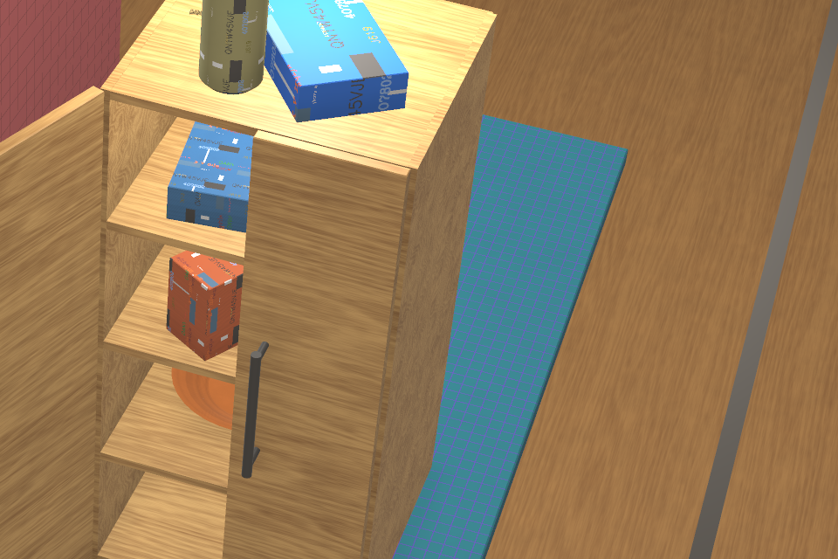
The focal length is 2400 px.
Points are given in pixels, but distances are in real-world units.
Now find how far the spot at pixel (401, 514) is from the spot at pixel (425, 422). Tell me briefly.
Around 0.4ft.
Can you measure the spot at pixel (25, 549) to the spot at pixel (747, 260)? Tell me briefly.
Around 7.5ft, point to point.
Compare the depth of the spot at pixel (747, 260) and the spot at pixel (401, 498); which is closer to the camera? Answer in a sentence.
The spot at pixel (401, 498) is nearer the lens.
What's the camera's distance to the spot at pixel (425, 422)? Answer in a sentence.
The spot at pixel (425, 422) sits about 9.1ft away.
Depth estimate for the spot at pixel (507, 517), please. Answer in a sentence.
I'd estimate 13.0ft.
How far away from the viewer does the spot at pixel (401, 514) sit? Answer in a sentence.
The depth is 9.1ft.
Out of the spot at pixel (25, 549) and the spot at pixel (642, 77), which one is the farther away? Answer in a sentence.
The spot at pixel (642, 77) is the farther one.
